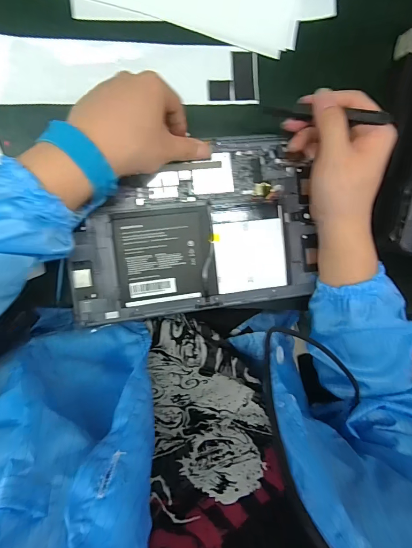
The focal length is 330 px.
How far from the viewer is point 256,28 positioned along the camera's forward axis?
358mm

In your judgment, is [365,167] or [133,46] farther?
[133,46]

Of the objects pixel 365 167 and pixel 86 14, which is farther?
pixel 86 14

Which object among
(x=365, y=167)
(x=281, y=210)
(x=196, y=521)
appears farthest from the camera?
(x=281, y=210)

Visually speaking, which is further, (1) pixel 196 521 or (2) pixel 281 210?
(2) pixel 281 210

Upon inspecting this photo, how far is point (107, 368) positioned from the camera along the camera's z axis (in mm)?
295

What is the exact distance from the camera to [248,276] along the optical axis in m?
0.34

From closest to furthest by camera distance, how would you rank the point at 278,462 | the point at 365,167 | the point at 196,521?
the point at 196,521 < the point at 278,462 < the point at 365,167

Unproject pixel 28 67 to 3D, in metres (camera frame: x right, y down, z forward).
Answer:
(-0.169, -0.196, 0.316)

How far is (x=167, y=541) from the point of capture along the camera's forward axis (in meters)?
0.16

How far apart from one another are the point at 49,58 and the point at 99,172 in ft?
0.56

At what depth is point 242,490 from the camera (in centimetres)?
19.7

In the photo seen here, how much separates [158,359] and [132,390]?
107 millimetres

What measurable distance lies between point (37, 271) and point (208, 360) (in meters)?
0.20

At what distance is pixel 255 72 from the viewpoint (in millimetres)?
354

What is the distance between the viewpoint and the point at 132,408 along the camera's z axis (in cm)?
22.5

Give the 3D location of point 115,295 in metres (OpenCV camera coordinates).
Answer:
(-0.087, 0.021, 0.323)

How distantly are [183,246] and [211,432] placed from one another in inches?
6.65

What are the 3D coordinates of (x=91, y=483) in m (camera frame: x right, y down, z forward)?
(-0.058, 0.107, 0.170)

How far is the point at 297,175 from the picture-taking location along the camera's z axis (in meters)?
0.35

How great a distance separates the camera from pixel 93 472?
0.579ft

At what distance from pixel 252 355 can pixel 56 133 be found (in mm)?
341

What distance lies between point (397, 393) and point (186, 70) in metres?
0.39
